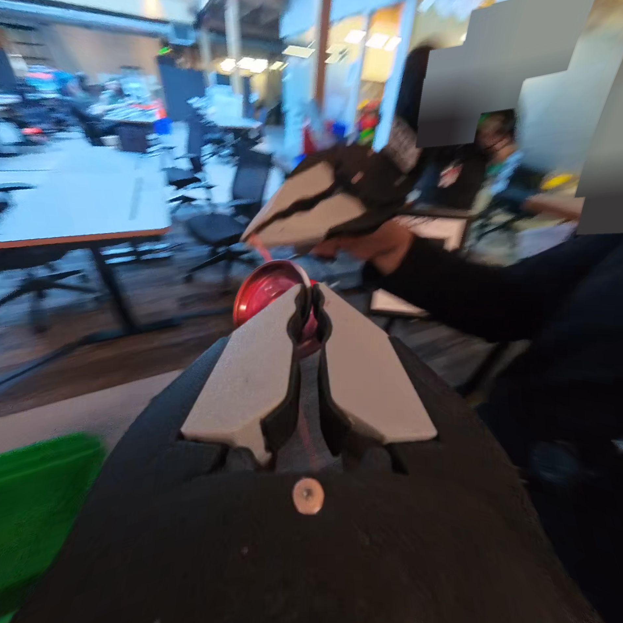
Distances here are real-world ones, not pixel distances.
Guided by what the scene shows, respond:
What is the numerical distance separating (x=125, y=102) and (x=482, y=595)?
7.264m

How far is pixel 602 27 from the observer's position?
238.6 cm

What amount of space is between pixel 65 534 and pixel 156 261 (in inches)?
98.28

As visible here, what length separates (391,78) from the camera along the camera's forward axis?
3944 millimetres

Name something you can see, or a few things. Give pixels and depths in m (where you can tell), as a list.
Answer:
- white table [81, 201]: 1.594 m
- string [262, 250]
- red metal yoyo [265, 296]
- seated person [500, 160]: 1.672 m

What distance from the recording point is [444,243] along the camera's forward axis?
730 mm

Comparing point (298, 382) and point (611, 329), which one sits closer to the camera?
point (298, 382)

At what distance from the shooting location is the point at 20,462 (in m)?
0.424

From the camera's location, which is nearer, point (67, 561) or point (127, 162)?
point (67, 561)

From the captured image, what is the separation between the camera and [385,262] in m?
0.314

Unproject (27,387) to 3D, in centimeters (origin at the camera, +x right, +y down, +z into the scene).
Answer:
(-152.5, 40.8, 141.4)

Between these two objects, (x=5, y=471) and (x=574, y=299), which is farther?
(x=5, y=471)

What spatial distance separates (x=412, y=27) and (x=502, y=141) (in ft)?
10.961

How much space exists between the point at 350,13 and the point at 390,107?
1.949m

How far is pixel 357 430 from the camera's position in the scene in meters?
0.067

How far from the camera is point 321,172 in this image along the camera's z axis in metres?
0.229

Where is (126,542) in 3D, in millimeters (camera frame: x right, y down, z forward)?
(-31, 39, 44)

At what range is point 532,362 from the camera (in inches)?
11.60
